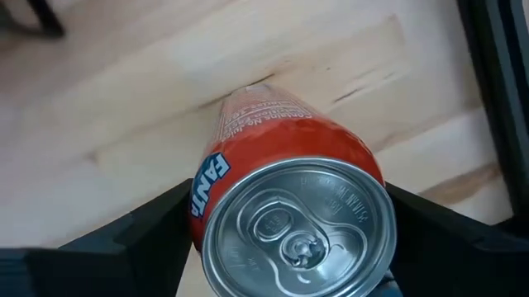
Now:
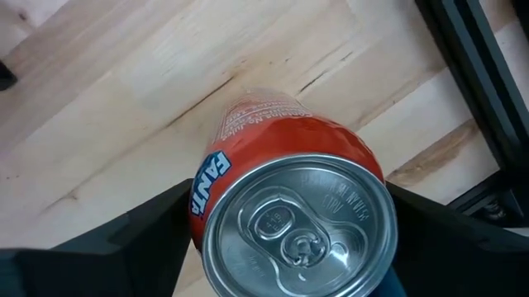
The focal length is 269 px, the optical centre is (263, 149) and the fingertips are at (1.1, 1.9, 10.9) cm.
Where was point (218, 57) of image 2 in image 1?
[265, 51]
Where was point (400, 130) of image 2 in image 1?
[422, 160]
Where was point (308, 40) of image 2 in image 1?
[354, 52]
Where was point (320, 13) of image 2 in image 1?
[372, 28]
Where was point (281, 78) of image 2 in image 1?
[319, 85]
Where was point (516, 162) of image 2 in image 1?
out of view
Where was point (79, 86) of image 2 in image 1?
[124, 51]
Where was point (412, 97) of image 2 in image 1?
[440, 131]
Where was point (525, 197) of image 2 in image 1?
out of view
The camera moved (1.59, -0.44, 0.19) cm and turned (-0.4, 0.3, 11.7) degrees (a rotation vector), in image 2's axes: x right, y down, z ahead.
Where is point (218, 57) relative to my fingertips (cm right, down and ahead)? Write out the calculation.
Match in image 1: (265, 51)
Lens distortion: small
Without the rotation = (265, 51) rotated by (0.4, -0.3, -11.7) degrees = (243, 51)
Disparity in x = 243 - 218 = 25 px
Pixels from centre = 243 - 263 = -20 px
Depth = (focal length × move right - pixels from centre × move ahead) / disparity = (269 × 1.59 - (-20) × 0.19) / 25 = (427.71 - (-3.8)) / 25 = 431.51 / 25 = 17.3 cm
Right of the camera = (x - centre x) × depth / focal length = (218 - 263) × 17.3 / 269 = -2.9 cm
Down from the camera = (y - centre y) × depth / focal length = (57 - 149) × 17.3 / 269 = -5.9 cm
From the fingertips = (right, down, depth) - fingertips = (-2.9, -5.9, 17.3) - (1.1, 1.9, 10.9) = (-4.0, -7.8, 6.4) cm
Between the fingers? no
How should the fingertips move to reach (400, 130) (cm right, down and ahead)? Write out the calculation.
Match in image 1: (422, 160)
Lens distortion: small
Without the rotation = (422, 160) rotated by (0.4, -0.3, -11.7) degrees = (419, 126)
Disparity in x = 419 - 400 = 19 px
Pixels from centre = 419 - 263 = 156 px
Depth = (focal length × move right - pixels from centre × move ahead) / disparity = (269 × 1.59 - 156 × 0.19) / 19 = (427.71 - 29.64) / 19 = 398.07 / 19 = 21.0 cm
Right of the camera = (x - centre x) × depth / focal length = (400 - 263) × 21.0 / 269 = 10.7 cm
Down from the camera = (y - centre y) × depth / focal length = (130 - 149) × 21.0 / 269 = -1.5 cm
From the fingertips = (right, down, depth) - fingertips = (10.7, -1.5, 21.0) - (1.1, 1.9, 10.9) = (9.6, -3.4, 10.1) cm
Between the fingers? no
